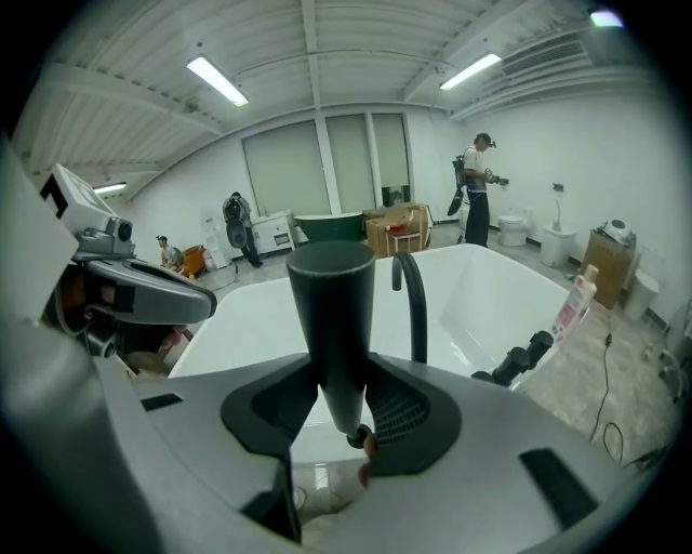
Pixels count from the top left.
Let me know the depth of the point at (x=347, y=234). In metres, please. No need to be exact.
Roughly 3.0 metres.
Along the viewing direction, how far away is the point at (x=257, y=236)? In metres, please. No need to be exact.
The depth is 2.9 metres.
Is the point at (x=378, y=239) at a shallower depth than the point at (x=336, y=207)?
yes
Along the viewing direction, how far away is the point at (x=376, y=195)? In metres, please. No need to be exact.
Roughly 3.3 metres.
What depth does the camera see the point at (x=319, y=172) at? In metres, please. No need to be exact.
Maybe 3.1 metres.
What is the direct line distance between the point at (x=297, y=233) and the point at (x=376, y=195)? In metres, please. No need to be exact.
Straight line: 1.9 metres.
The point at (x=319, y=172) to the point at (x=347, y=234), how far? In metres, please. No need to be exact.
Looks like 1.5 metres.
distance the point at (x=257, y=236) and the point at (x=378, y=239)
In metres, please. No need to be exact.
Around 2.3 metres, point to point.
